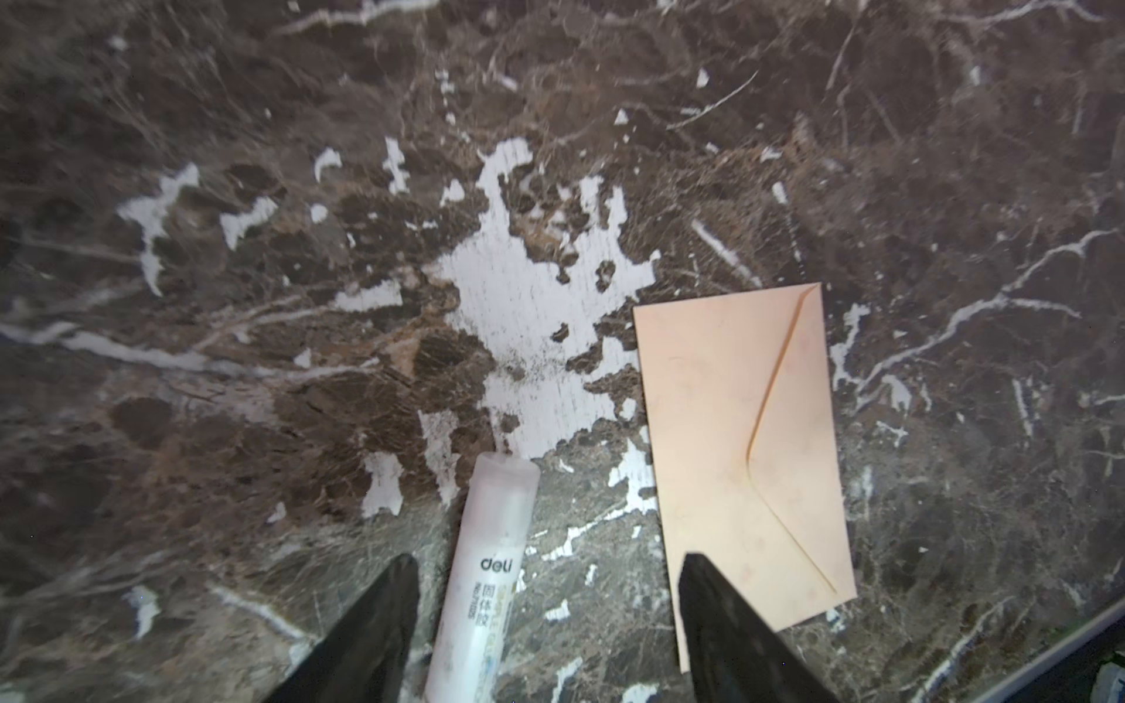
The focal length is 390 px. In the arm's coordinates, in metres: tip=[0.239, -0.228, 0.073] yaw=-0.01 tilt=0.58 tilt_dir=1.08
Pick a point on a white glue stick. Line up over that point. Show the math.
White glue stick: at (505, 477)
Going straight down, the gripper lands at: (502, 506)
Offset right in the picture ≈ 0.002 m
Offset up in the picture ≈ 0.009 m
Picture right, in the arm's axes = (cos(yaw), sin(yaw)) = (cos(-0.01), sin(-0.01)) = (1.000, -0.010)
Picture up, in the arm's axes = (-sin(yaw), cos(yaw)) = (0.010, 1.000)
Move = offset right * picture right + offset up * picture up = 0.002 * (1.000, -0.010) + 0.009 * (0.010, 1.000) = (0.002, 0.009) m
Target = tip + move = (0.239, -0.228) + (0.002, 0.009) = (0.241, -0.219) m
Length of the move = sqrt(0.002^2 + 0.009^2) = 0.009 m
Lined up to begin with (within 0.02 m)? 0.009 < 0.02, so yes
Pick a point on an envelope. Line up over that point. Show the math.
Envelope: at (732, 352)
Going straight down, the gripper lands at: (502, 506)
Offset right in the picture ≈ 0.117 m
Offset up in the picture ≈ 0.053 m
Picture right, in the arm's axes = (cos(yaw), sin(yaw)) = (cos(-0.01), sin(-0.01)) = (1.000, -0.010)
Picture up, in the arm's axes = (-sin(yaw), cos(yaw)) = (0.010, 1.000)
Move = offset right * picture right + offset up * picture up = 0.117 * (1.000, -0.010) + 0.053 * (0.010, 1.000) = (0.118, 0.052) m
Target = tip + move = (0.239, -0.228) + (0.118, 0.052) = (0.357, -0.176) m
Length of the move = sqrt(0.118^2 + 0.052^2) = 0.129 m
Lined up to begin with (within 0.02 m)? 0.129 >= 0.02, so no
